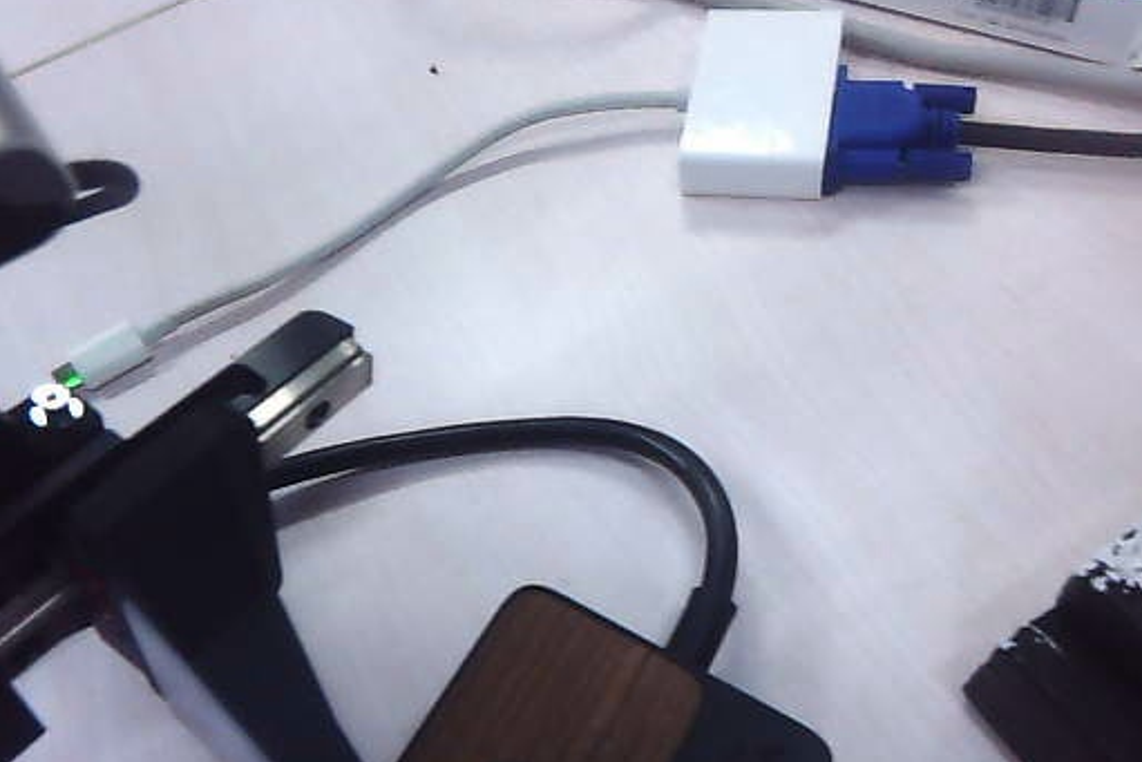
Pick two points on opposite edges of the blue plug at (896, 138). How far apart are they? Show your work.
Actual size ≈ 3.4 cm
Opposite edges: (829, 129), (958, 147)
Apparent size = sqrt((958 - 829)^2 + (147 - 129)^2) = 130 px
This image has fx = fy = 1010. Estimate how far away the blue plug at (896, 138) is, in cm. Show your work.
Distance = focal length * actual size / apparent size = 1010 * 3.4 / 130 = 26.4 cm
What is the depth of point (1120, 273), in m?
0.258
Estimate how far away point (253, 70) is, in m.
0.349
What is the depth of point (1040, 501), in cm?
23.5
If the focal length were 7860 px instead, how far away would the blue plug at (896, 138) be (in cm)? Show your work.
Distance = focal length * actual size / apparent size = 7860 * 3.4 / 130 = 205.6 cm
